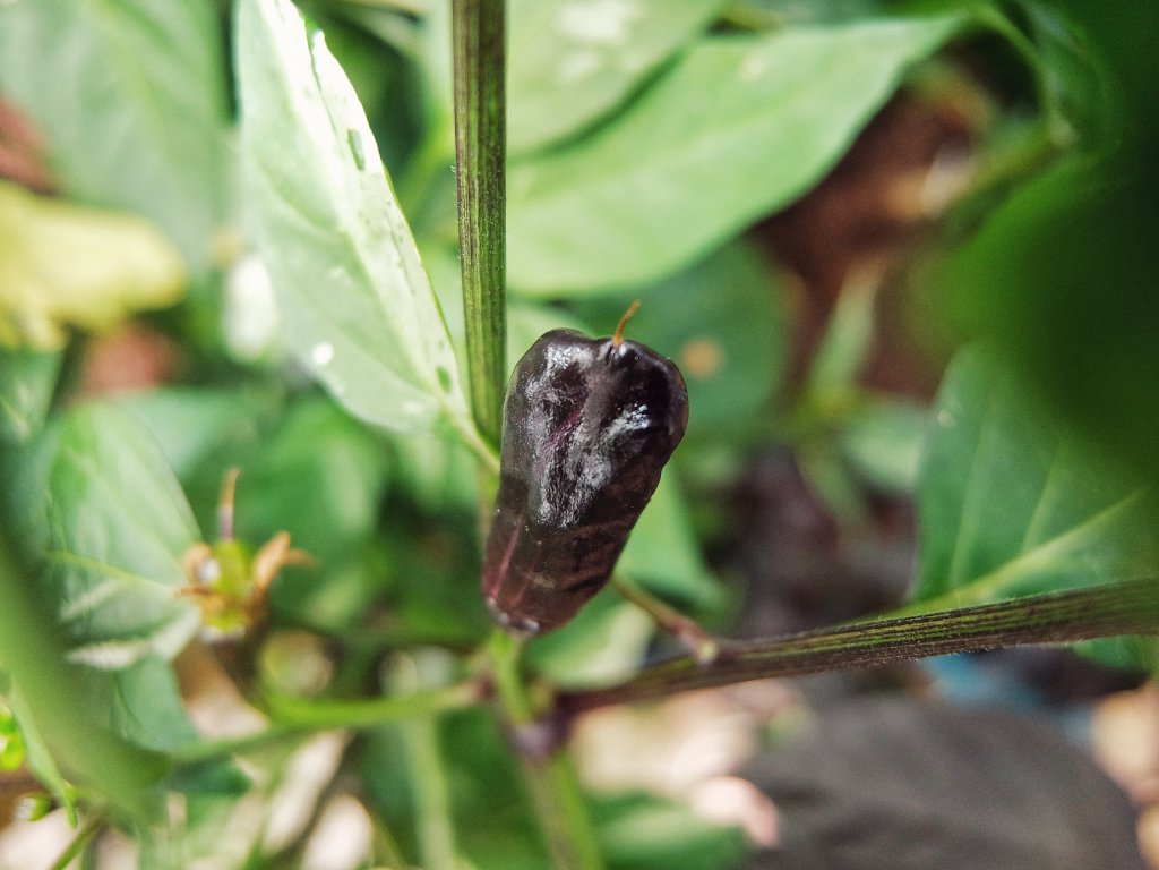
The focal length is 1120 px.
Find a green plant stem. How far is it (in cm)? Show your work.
Position in the image: (332, 717)
Endpoints: (172, 755), (480, 689)
Span in pixels = √((480 − 172)² + (755 − 689)²) = 315 px
True span ≈ 2.9 cm
Distance from the camera = focal length × true span ÷ span in pixels = 1120 × 2.9 ÷ 315 = 10.3 cm
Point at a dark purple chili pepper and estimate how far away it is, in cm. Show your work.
Position in the image: (575, 471)
Endpoints: (520, 631), (633, 306)
Span in pixels = √((633 − 520)² + (631 − 306)²) = 344 px
True span ≈ 2.1 cm
Distance from the camera = focal length × true span ÷ span in pixels = 1120 × 2.1 ÷ 344 = 6.8 cm
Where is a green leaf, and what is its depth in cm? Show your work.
Position in the image: (706, 151)
Endpoints: (512, 262), (956, 15)
Span in pixels = √((956 − 512)² + (262 − 15)²) = 508 px
True span ≈ 5.0 cm
Distance from the camera = focal length × true span ÷ span in pixels = 1120 × 5.0 ÷ 508 = 11.0 cm
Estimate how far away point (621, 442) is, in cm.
6.7
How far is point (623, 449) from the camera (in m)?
0.07
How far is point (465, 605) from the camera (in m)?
0.15
